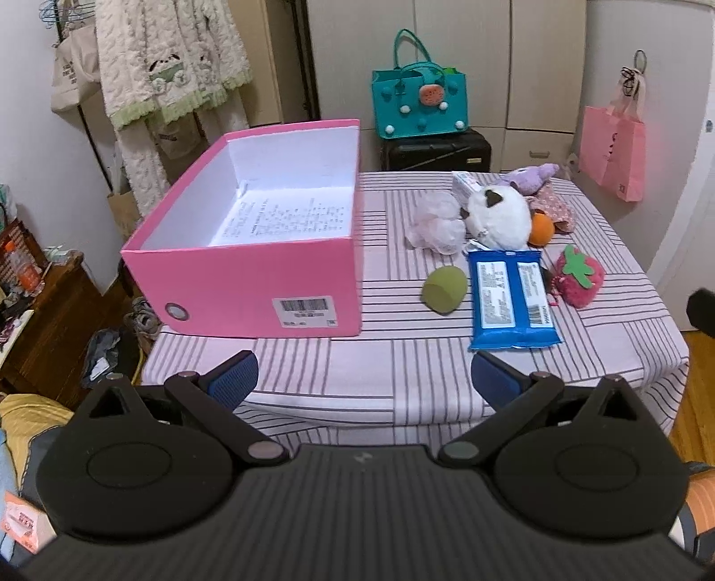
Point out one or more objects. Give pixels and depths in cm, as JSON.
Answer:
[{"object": "striped table", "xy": [402, 366], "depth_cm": 27.4}, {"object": "pink box", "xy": [250, 272], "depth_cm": 24.5}, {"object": "orange ball", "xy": [541, 230], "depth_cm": 36.0}, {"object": "white plush", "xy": [498, 219], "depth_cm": 33.7}, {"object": "strawberry plush", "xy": [578, 277], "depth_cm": 29.2}, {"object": "printed sheet", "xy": [286, 217], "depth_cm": 45.2}]

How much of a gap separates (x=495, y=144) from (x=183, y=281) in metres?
1.268

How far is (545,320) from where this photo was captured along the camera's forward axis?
0.265m

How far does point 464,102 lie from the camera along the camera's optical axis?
91.3cm

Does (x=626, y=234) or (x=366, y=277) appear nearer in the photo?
(x=366, y=277)

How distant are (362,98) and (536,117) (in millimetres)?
693

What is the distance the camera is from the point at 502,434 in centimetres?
6.6

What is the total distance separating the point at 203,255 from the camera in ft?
0.768

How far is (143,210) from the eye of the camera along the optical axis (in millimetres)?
832

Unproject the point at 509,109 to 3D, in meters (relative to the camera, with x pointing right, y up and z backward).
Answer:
(0.567, 0.639, -1.072)

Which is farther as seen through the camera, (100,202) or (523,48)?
(100,202)

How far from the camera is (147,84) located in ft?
2.035

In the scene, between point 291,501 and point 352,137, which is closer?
point 291,501

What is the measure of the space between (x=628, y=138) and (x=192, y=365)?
3.903 ft

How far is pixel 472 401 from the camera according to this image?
0.244 metres

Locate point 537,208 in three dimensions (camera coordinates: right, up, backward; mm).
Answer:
(226, 87, -378)

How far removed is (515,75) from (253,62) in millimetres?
985

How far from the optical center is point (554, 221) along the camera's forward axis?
0.372m
